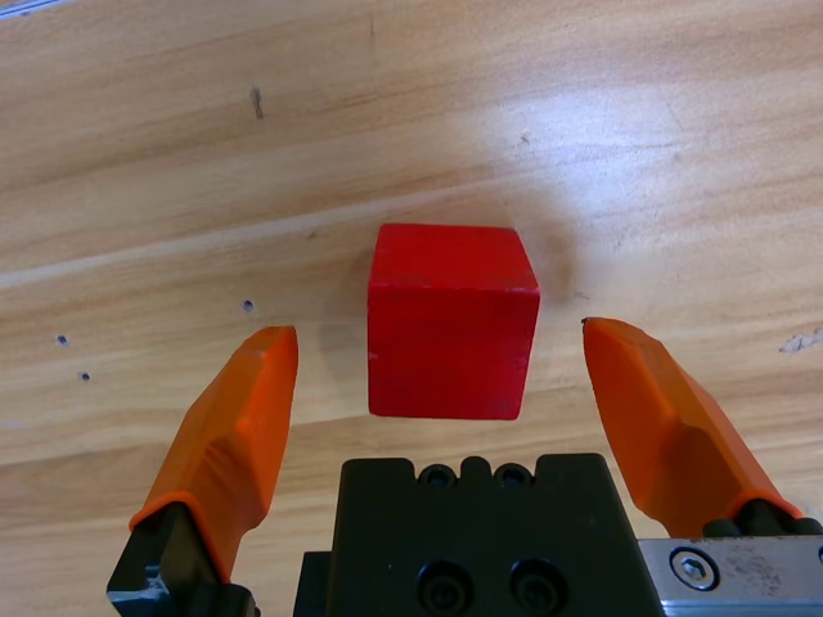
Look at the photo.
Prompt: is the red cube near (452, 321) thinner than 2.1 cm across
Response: no

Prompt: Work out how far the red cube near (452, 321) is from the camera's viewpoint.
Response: Maybe 11.8 cm.

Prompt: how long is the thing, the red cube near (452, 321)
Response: I'd say 5.5 cm.

